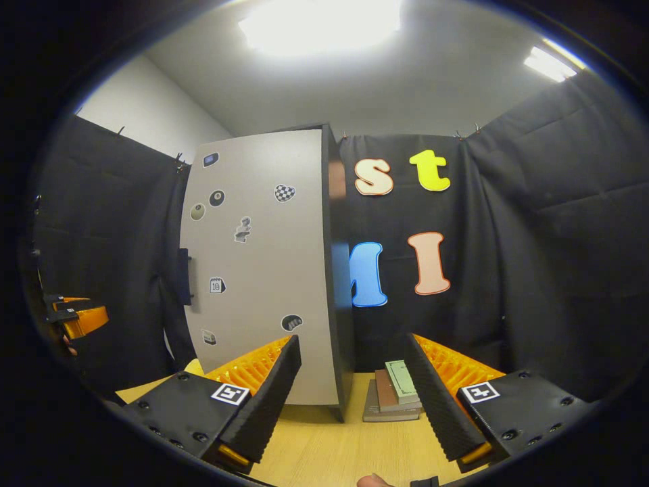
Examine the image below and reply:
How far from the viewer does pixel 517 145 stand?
0.511 m

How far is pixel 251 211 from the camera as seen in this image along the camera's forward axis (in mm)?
471

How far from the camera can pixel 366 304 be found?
2.740 ft

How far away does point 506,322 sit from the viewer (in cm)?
56.6

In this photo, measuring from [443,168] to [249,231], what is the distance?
96.4 centimetres

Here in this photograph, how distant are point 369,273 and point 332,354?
1.630ft

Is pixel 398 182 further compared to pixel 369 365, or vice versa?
pixel 398 182

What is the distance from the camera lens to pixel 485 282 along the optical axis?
0.698m

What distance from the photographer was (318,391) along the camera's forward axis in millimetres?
406

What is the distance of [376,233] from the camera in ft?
2.962

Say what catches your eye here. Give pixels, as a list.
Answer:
- table [337, 446]
- cabinet [255, 271]

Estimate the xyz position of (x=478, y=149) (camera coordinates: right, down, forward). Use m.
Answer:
(0.730, -0.536, 0.766)

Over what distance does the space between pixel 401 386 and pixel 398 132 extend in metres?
1.433

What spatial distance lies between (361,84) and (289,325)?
2113 mm

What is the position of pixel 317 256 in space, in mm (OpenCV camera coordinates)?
(-15, 31, 443)

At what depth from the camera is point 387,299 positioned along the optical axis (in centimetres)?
83.3

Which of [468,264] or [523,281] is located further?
[468,264]

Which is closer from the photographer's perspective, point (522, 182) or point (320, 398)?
point (320, 398)
